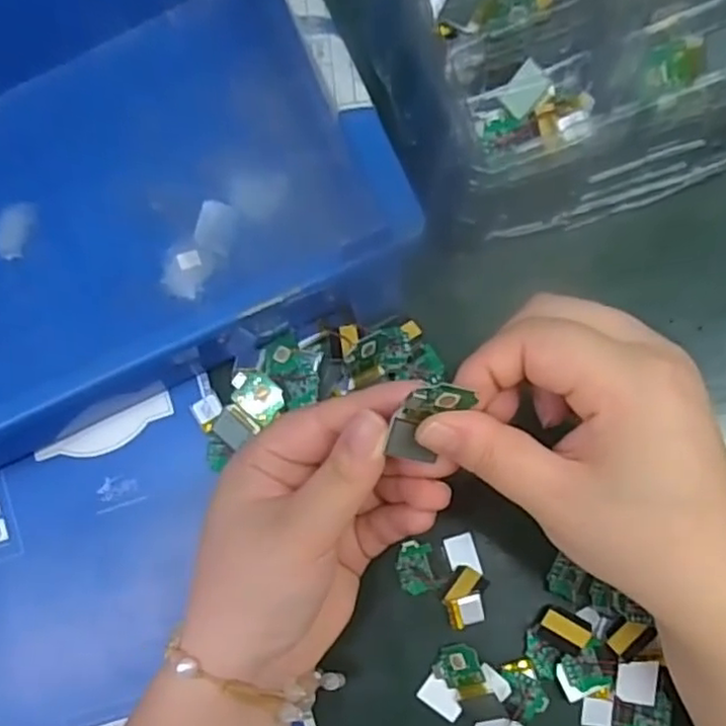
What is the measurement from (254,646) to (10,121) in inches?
12.32

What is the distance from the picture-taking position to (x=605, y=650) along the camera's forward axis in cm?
29.2

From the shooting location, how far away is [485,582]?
311 millimetres

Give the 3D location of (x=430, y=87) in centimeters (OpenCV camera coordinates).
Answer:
(2.8, -10.8, 32.4)

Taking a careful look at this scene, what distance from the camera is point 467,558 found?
12.33 inches

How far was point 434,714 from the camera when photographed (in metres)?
0.296

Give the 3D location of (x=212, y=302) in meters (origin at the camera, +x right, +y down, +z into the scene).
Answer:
(-0.074, -0.023, 0.342)

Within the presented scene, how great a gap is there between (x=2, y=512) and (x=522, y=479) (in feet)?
0.871

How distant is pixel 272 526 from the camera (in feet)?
0.786

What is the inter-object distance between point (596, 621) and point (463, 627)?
0.062 m

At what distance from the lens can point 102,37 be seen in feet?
1.308

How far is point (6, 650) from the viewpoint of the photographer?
31.7 cm

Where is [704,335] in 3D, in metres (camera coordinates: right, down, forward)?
(0.160, -0.006, 0.335)

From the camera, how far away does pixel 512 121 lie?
32.1 cm

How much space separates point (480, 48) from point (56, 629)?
337mm

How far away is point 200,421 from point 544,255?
0.617ft

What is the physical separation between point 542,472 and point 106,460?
0.225 metres

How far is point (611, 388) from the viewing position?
8.53 inches
